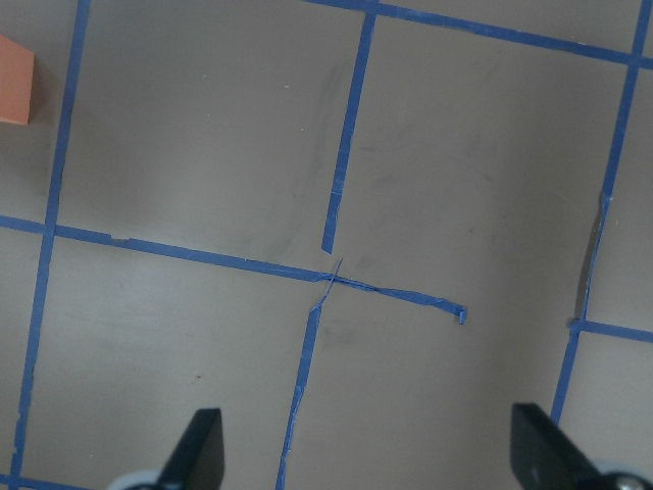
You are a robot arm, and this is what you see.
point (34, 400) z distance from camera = 43 cm.
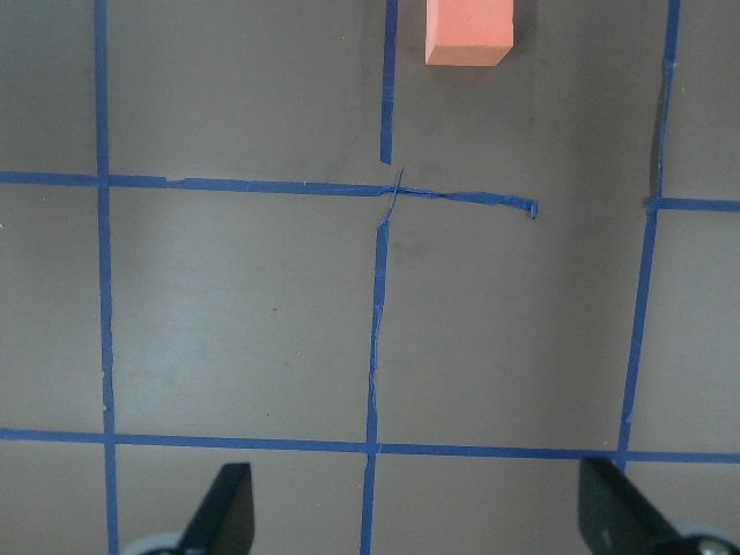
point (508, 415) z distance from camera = 50 cm.
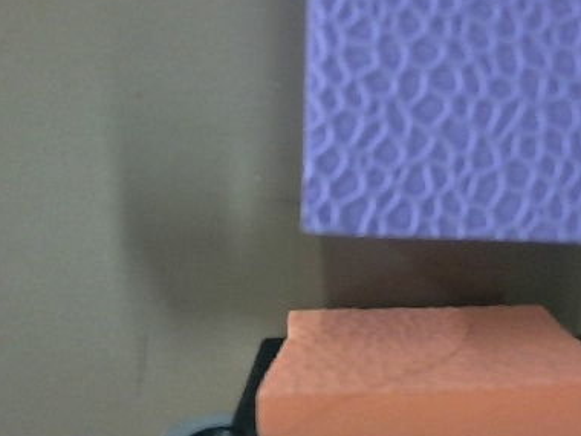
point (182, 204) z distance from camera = 17 cm.
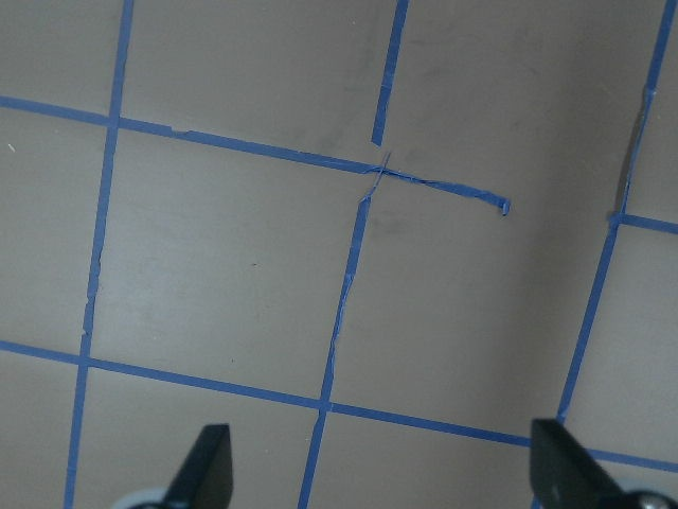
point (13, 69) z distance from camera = 45 cm.
